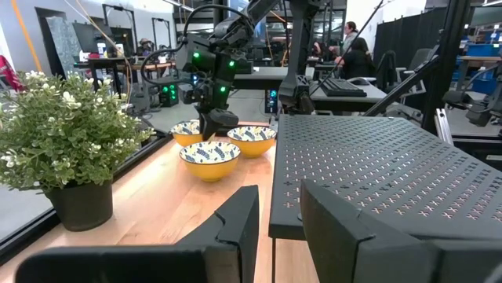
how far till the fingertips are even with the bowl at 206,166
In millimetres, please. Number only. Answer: 329
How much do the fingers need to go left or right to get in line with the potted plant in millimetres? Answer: 220 left
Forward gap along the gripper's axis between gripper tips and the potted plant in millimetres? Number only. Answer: 177
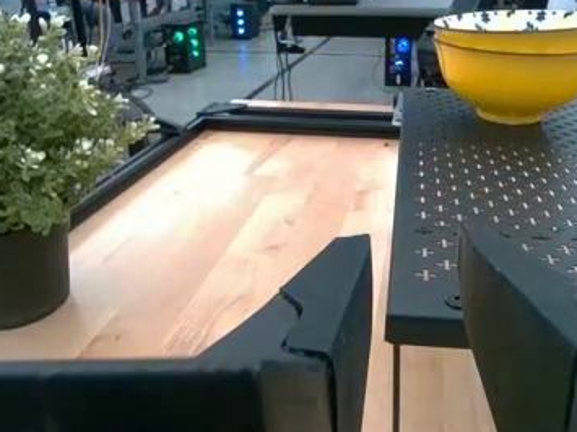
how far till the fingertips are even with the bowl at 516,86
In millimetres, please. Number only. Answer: 260
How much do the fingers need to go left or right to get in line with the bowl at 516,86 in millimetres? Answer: 96 right
